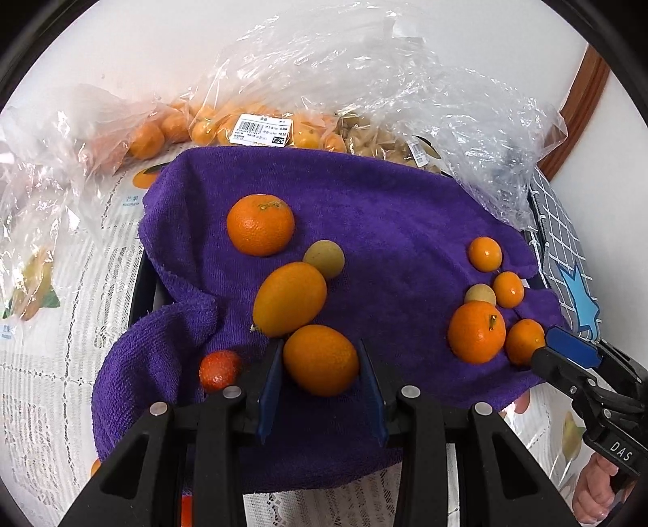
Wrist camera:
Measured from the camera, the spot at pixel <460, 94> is 8 in away.
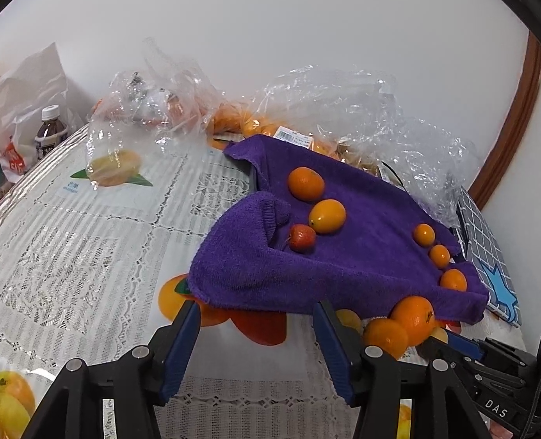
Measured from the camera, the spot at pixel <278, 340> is 5 in away.
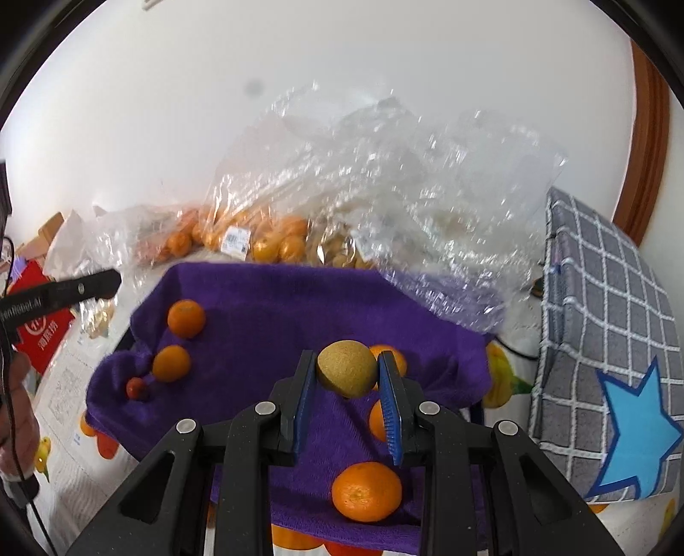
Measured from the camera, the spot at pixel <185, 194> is 16 in away.
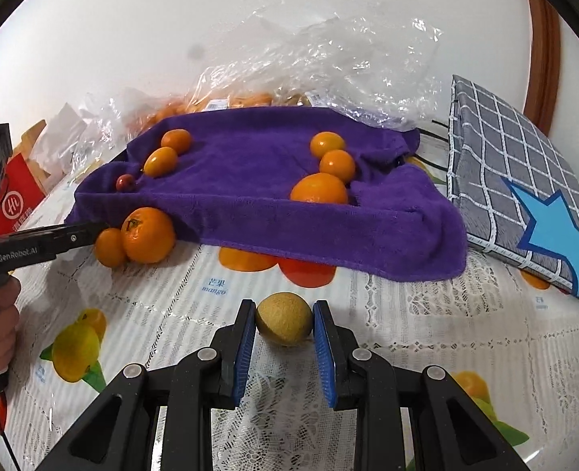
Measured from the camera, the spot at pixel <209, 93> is 15 in away.
